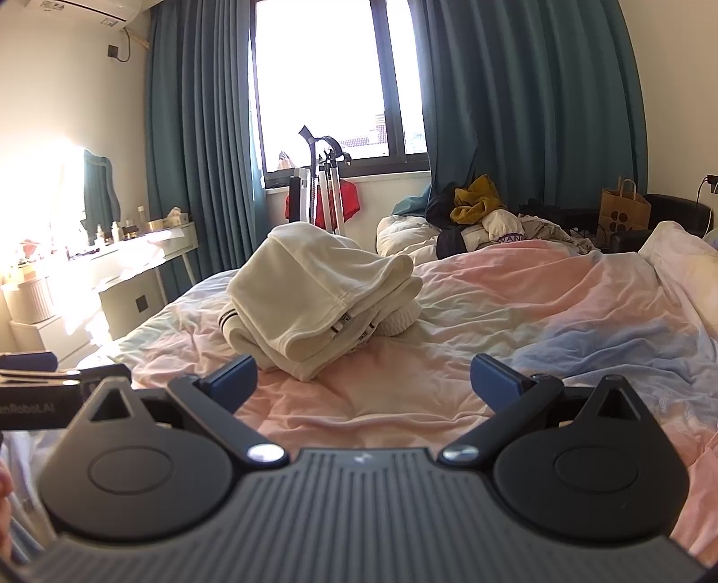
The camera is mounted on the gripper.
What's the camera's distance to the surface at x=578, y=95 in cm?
Somewhere near 140 centimetres.
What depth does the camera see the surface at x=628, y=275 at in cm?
56 centimetres or so.
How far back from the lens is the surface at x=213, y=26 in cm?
Close to 153 centimetres.
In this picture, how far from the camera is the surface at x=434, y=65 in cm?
141 centimetres from the camera.
